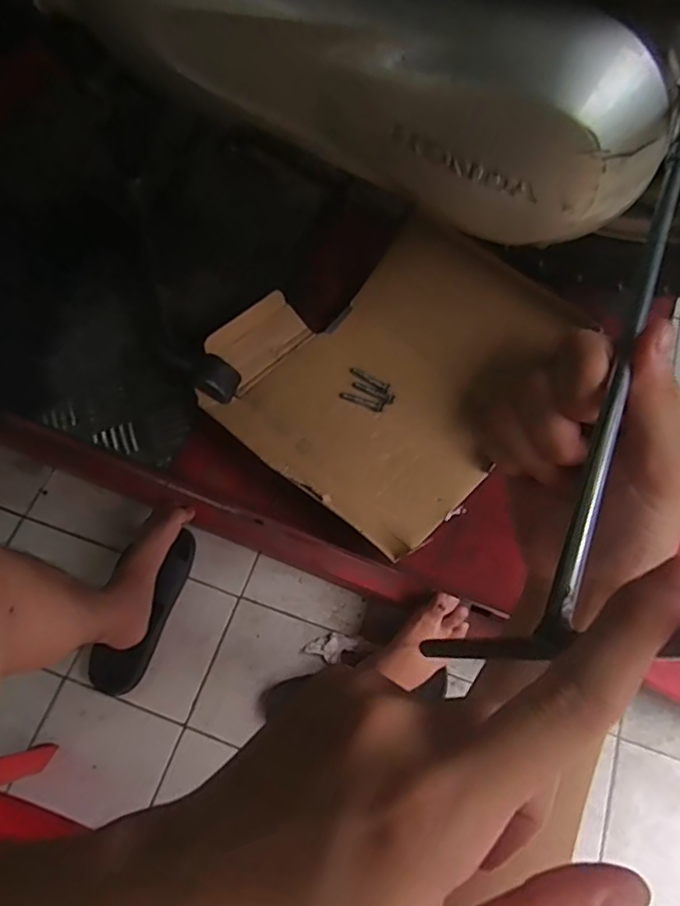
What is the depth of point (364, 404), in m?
0.555
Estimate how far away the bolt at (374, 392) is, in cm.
56.0
